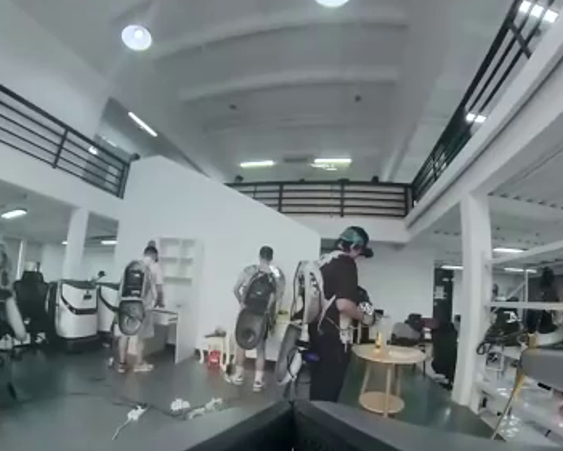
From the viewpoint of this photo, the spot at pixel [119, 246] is 502 cm away.
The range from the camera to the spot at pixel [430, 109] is 624 cm.
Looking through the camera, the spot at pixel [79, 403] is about 168 cm away.
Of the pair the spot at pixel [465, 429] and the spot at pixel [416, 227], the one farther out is the spot at pixel [416, 227].
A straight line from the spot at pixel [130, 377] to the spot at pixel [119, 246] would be 332 cm long.
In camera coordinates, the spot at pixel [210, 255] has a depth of 457 cm.
